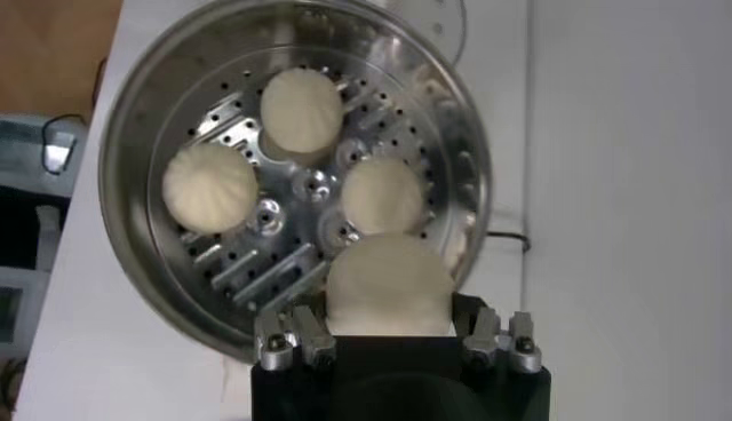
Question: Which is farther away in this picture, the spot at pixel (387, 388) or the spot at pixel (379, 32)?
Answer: the spot at pixel (379, 32)

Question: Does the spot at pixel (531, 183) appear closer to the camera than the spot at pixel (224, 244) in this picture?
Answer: no

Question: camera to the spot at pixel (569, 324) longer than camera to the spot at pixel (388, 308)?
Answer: yes

